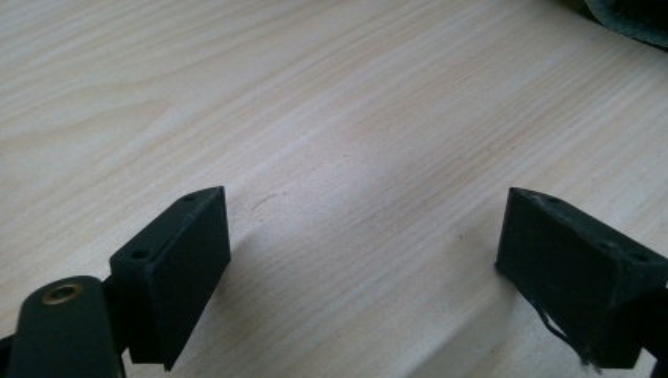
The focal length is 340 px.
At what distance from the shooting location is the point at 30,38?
151 mm

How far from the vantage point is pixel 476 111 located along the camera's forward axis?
129mm

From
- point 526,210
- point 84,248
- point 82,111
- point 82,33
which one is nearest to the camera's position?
point 526,210

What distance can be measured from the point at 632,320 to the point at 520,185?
2.35 inches

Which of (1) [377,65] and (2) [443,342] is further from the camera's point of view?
(1) [377,65]

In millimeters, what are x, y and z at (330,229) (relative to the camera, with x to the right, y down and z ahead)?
(-1, 13, 108)

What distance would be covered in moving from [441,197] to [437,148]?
0.019 meters

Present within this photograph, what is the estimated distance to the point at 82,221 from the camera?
110 millimetres

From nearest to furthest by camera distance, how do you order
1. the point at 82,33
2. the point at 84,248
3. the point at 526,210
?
the point at 526,210, the point at 84,248, the point at 82,33

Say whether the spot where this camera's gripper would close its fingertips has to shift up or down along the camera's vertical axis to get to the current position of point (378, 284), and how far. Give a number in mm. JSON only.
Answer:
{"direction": "down", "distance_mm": 20}

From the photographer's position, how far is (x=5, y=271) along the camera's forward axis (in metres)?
0.103

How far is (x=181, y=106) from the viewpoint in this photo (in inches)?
5.19

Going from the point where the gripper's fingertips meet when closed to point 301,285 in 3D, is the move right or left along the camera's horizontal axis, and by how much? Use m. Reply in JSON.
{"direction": "left", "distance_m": 0.019}

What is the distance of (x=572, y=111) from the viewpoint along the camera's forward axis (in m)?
0.129

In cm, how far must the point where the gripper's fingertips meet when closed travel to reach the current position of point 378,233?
1.0

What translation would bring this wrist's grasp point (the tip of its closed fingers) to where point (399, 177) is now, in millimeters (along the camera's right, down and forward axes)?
(13, -12, 3)

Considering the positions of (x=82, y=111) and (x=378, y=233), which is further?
(x=82, y=111)

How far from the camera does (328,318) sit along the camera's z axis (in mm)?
96

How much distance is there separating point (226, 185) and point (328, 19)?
0.092 meters

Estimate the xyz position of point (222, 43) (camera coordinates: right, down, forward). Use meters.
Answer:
(-0.048, -0.064, 0.148)

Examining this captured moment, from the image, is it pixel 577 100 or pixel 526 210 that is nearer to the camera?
pixel 526 210

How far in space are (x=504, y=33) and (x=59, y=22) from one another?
0.202 metres

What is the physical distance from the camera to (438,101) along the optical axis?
132 millimetres

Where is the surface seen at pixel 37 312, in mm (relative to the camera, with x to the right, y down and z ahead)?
(-47, 19, 54)

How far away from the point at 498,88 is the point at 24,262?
0.572ft

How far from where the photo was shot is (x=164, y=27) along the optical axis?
15.4 centimetres

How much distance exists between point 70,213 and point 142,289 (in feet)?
0.246
